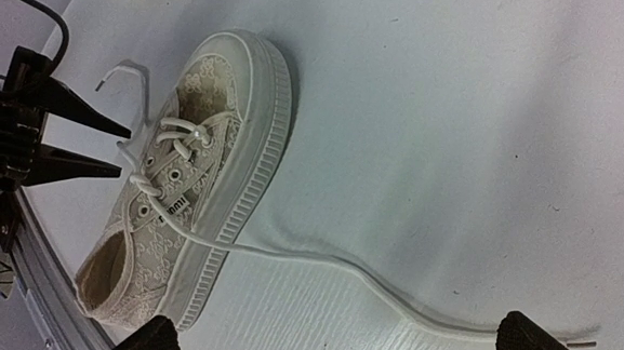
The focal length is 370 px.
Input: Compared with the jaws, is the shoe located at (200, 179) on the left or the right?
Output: Going by the photo, left.
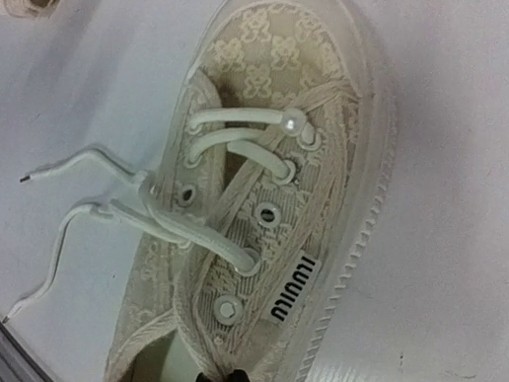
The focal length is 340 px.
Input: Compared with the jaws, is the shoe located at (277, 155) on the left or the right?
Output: Going by the photo, right.
